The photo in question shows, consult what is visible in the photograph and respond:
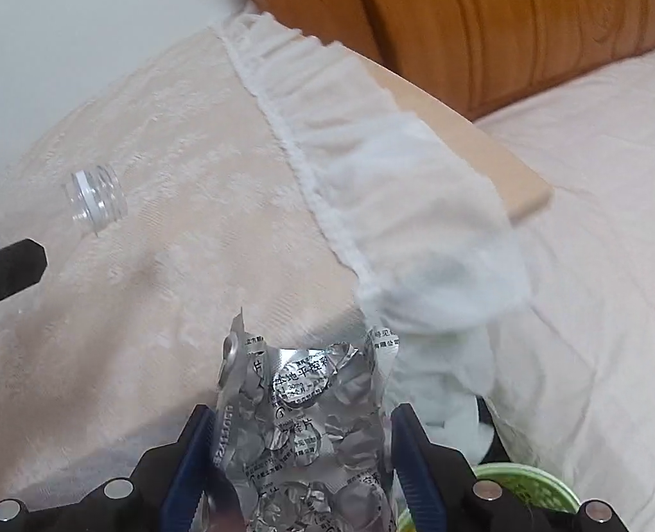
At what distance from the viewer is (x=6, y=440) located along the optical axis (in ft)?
0.71

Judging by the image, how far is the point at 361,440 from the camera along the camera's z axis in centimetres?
10.5

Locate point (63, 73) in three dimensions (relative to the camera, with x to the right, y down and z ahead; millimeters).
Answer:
(-407, -326, 475)

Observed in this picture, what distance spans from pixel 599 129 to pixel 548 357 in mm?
517

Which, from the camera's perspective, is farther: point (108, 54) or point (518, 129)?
point (518, 129)

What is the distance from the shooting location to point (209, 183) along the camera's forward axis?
299mm

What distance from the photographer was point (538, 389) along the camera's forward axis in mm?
451

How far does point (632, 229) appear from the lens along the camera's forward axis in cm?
51.4

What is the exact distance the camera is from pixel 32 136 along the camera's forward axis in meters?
0.51

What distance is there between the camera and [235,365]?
11.5 cm

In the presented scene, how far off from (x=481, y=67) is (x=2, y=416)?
82.9 cm

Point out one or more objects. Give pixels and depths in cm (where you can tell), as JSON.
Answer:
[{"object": "green mesh basket", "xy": [547, 489]}, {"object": "crumpled silver blister pack", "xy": [316, 443], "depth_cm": 10.4}]

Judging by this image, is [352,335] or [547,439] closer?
[352,335]

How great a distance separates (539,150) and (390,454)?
27.73 inches

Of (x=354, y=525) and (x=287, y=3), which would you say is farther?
(x=287, y=3)

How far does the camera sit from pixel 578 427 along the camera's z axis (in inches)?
15.87

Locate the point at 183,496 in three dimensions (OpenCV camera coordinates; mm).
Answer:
(-32, 52, 75)

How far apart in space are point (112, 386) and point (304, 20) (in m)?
0.52
